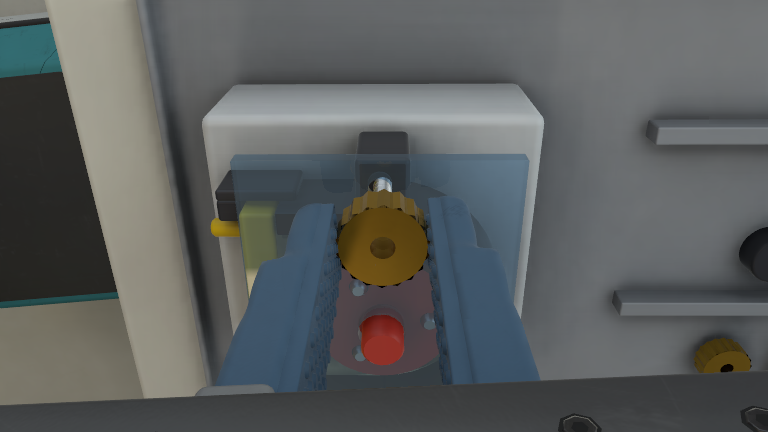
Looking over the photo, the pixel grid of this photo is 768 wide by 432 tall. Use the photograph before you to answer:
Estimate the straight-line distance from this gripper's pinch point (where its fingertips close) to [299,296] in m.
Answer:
0.05

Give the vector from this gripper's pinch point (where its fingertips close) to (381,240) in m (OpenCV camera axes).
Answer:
(0.000, 0.002, 0.002)

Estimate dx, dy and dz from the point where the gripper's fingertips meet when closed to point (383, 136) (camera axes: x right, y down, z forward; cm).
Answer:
(0.0, -3.2, 4.3)

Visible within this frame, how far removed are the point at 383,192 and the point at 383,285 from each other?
0.03 meters

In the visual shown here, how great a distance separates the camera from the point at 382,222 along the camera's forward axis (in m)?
0.15

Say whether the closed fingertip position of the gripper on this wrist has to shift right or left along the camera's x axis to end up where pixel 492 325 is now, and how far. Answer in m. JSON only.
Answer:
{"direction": "right", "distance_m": 0.020}

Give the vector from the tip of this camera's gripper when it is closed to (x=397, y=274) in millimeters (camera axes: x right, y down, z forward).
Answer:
(4, 11, -5)

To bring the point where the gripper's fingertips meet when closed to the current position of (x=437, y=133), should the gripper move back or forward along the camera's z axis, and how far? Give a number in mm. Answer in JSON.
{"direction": "forward", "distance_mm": 50}

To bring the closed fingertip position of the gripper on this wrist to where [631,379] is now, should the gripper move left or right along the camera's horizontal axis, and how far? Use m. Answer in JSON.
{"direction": "right", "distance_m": 0.031}

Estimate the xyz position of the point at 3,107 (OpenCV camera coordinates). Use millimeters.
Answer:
(-509, -145, 792)

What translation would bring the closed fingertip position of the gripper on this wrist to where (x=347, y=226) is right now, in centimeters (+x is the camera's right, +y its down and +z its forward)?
(-0.9, -0.2, -1.2)

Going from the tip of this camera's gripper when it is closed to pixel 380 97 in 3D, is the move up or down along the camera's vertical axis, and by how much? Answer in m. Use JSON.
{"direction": "up", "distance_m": 0.051}

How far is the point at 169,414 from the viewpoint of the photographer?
0.245ft

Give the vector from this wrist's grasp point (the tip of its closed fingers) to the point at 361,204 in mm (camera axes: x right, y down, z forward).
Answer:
(-6, -7, -9)

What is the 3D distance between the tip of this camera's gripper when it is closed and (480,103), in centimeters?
8.5

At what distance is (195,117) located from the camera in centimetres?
26.4

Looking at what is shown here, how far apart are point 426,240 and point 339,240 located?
0.074ft

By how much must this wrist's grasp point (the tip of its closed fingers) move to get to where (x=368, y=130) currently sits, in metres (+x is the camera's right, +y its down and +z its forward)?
(-0.005, -0.035, 0.049)

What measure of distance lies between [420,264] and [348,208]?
0.02m

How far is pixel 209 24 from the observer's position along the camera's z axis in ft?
0.81
